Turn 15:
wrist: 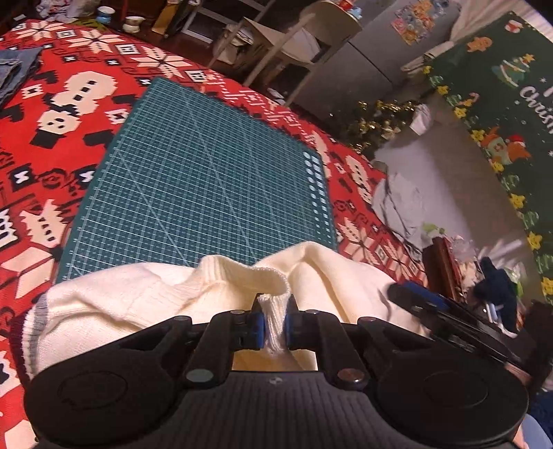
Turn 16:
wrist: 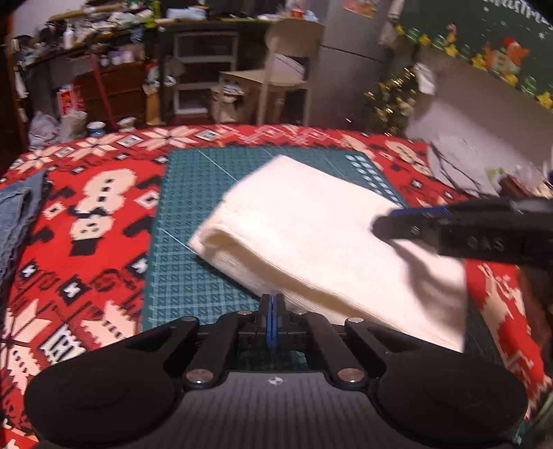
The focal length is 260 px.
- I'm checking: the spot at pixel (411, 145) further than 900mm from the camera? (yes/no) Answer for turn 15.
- Yes
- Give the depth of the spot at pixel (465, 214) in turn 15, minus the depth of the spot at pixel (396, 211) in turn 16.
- 847mm
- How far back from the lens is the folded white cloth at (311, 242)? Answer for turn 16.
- 173mm
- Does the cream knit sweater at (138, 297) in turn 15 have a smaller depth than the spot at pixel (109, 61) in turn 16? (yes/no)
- Yes
